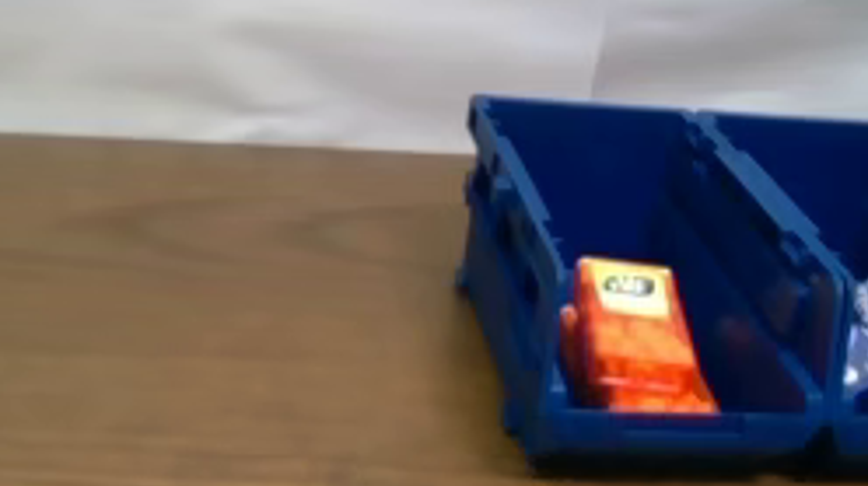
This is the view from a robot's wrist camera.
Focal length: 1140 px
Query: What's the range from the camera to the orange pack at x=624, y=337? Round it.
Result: Approximately 40 centimetres.
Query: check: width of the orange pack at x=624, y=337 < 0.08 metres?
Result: yep
